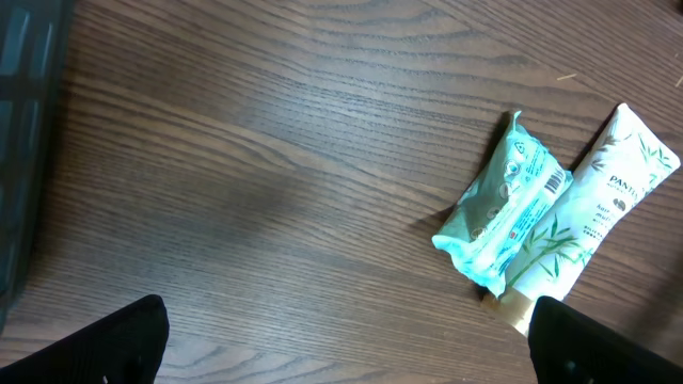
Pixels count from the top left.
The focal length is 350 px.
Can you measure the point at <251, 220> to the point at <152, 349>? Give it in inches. approximately 6.4 in
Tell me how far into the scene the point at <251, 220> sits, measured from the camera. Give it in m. approximately 0.247 m
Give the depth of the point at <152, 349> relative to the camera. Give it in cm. approximately 8.7 cm
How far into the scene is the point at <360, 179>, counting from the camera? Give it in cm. approximately 25.8 cm
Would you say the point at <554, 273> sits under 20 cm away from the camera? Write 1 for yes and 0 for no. 0
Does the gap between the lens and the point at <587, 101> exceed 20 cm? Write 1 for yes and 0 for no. 1
